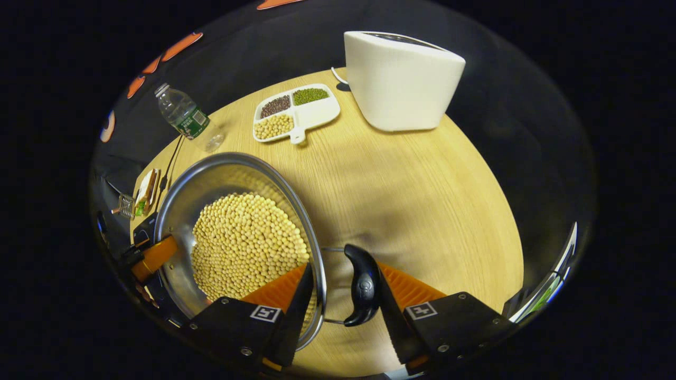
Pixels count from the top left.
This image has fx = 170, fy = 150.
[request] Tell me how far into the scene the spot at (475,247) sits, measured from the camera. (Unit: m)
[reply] Around 0.168 m.
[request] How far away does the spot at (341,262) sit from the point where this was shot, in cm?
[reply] 19.4 cm or so.
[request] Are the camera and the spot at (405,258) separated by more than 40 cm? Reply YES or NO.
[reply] NO
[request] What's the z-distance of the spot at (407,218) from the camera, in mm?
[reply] About 199 mm.
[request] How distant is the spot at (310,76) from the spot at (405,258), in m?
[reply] It's about 0.526 m.
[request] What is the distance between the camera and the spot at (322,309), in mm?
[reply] 110 mm, roughly.
